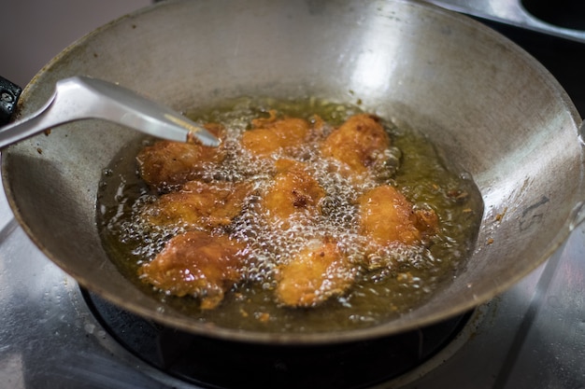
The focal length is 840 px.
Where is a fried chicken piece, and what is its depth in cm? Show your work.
Location: (198, 205)
Opposite edges: (142, 215), (250, 192)
Size in the image = √((250 - 142)² + (215 - 192)²) = 110 px
Actual size ≈ 7.0 cm
Distance = focal length × actual size / size in the image = 840 × 7.0 / 110 = 53.5 cm
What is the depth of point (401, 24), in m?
0.628
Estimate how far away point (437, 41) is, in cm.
61.6
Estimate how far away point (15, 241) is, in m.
0.534
